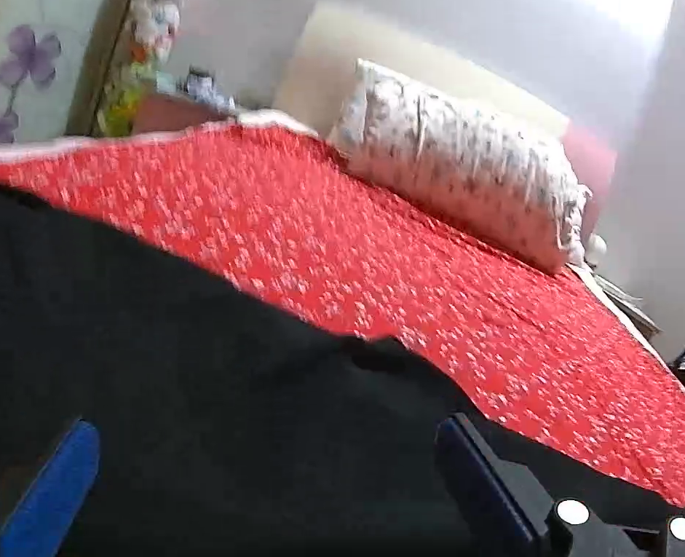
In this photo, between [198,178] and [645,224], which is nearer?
[198,178]

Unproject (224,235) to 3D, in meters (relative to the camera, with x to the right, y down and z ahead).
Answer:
(-0.128, -0.048, 0.480)

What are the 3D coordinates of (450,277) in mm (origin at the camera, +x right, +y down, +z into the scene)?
(181, -2, 731)

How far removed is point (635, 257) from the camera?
190.3 cm

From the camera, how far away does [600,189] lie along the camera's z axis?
5.764ft

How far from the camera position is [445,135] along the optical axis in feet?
3.842

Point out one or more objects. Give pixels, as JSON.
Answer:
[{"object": "red floral bedspread", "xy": [416, 263]}, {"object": "black pants", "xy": [138, 379]}]

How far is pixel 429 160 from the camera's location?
3.804 feet

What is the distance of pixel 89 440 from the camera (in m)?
0.097

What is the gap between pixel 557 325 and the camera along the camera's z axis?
77.3cm

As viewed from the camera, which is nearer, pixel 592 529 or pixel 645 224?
pixel 592 529

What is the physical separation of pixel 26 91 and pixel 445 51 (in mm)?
1724

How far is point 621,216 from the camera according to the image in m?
1.865

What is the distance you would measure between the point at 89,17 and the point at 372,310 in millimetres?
1911

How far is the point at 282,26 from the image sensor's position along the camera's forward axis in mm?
1747

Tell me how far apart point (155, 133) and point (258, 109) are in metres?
0.478

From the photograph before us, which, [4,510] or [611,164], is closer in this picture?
[4,510]

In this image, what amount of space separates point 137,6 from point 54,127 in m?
0.667
